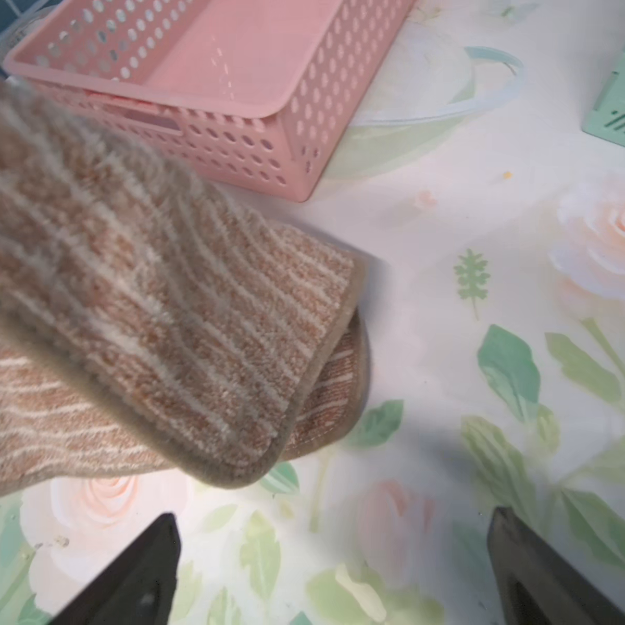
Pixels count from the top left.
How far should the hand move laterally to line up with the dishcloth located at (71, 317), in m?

left by 0.079

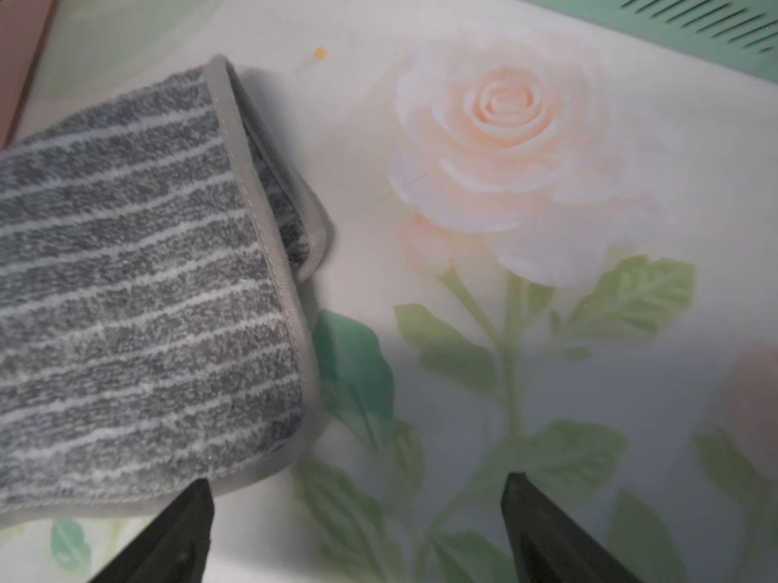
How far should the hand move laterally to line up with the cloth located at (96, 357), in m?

left by 0.090

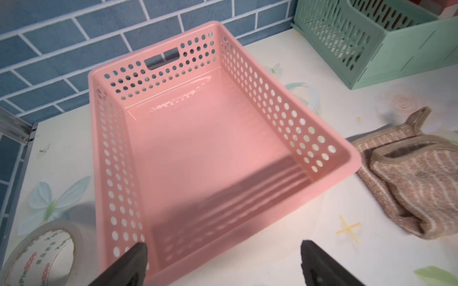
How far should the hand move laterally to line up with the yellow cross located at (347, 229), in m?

right by 0.150

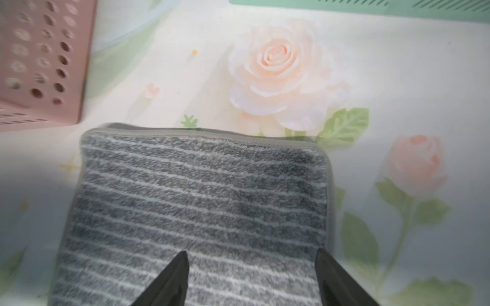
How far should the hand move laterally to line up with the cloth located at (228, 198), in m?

left by 0.016

